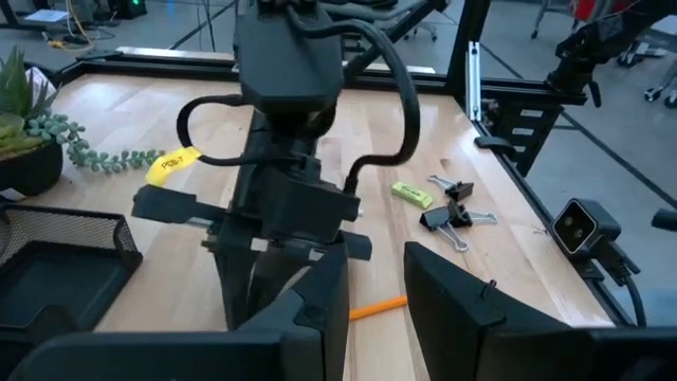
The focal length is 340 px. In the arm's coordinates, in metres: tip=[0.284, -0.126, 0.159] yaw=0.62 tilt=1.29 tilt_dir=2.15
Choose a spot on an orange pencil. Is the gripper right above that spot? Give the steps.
Orange pencil: at (398, 302)
Where the gripper would land: below the image
Gap right in the image ~ 0.058 m
Gap up in the image ~ 0.104 m
Image right, in the arm's axes = (cos(yaw), sin(yaw)) = (cos(0.62), sin(0.62)) = (0.814, 0.581)
Image up, in the arm's axes = (-sin(yaw), cos(yaw)) = (-0.581, 0.814)
Move = gap right * image right + gap up * image up = 0.058 * (0.814, 0.581) + 0.104 * (-0.581, 0.814) = (-0.013, 0.118) m
Target = tip + move = (0.284, -0.126) + (-0.013, 0.118) = (0.271, -0.008) m
Length of the move = sqrt((-0.013)**2 + 0.118**2) = 0.119 m
Lined up (within 0.02 m)? 0.119 >= 0.02, so no
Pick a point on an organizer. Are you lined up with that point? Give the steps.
Organizer: at (71, 257)
Where the gripper would land: below the image
Gap right in the image ~ -0.231 m
Gap up in the image ~ 0.132 m
Image right, in the arm's axes = (cos(yaw), sin(yaw)) = (cos(0.62), sin(0.62)) = (0.814, 0.581)
Image up, in the arm's axes = (-sin(yaw), cos(yaw)) = (-0.581, 0.814)
Move = gap right * image right + gap up * image up = -0.231 * (0.814, 0.581) + 0.132 * (-0.581, 0.814) = (-0.265, -0.027) m
Target = tip + move = (0.284, -0.126) + (-0.265, -0.027) = (0.019, -0.153) m
Length of the move = sqrt((-0.265)**2 + (-0.027)**2) = 0.266 m
Lined up (within 0.02 m)? 0.266 >= 0.02, so no
